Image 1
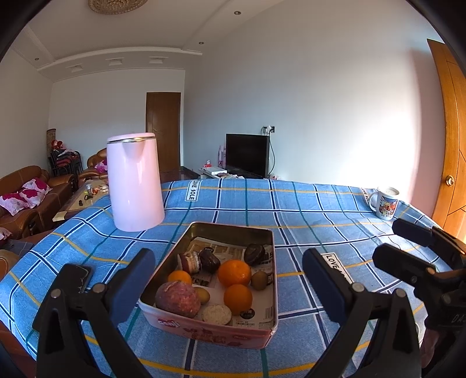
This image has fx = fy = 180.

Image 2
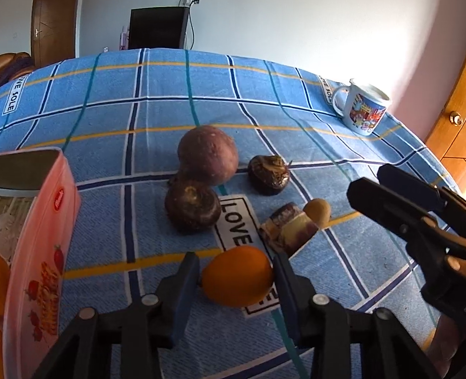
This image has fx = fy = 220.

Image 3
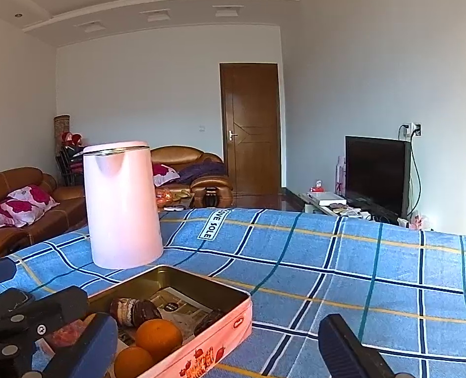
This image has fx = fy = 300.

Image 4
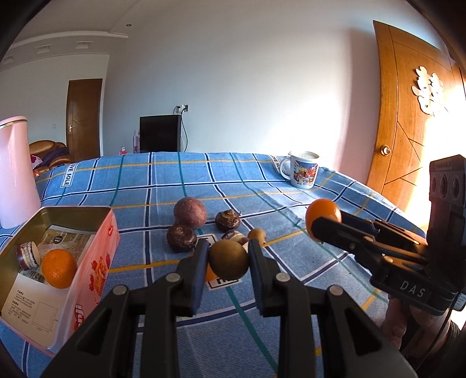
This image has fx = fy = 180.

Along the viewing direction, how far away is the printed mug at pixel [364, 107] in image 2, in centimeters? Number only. 34.3
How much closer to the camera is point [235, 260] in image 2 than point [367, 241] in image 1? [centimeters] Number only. 21.4
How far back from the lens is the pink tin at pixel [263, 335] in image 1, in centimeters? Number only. 13.0
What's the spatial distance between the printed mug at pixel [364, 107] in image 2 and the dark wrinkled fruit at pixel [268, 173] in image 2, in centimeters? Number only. 31.2
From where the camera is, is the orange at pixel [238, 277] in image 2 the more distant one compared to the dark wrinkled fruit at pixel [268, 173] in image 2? no
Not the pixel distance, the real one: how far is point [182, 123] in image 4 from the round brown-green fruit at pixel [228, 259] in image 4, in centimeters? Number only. 167.4
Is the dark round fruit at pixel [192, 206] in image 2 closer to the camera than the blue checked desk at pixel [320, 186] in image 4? yes
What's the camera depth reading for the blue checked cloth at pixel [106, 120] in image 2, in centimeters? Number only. 22.5
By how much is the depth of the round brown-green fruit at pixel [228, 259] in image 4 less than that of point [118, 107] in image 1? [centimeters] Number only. 299.8
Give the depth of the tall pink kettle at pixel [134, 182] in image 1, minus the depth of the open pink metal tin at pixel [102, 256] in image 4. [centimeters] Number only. 18.9
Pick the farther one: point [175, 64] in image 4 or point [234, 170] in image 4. point [175, 64] in image 4
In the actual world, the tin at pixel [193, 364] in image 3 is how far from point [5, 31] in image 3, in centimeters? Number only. 430.3
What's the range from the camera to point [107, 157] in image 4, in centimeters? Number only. 39.0
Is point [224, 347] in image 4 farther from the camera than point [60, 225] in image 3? no
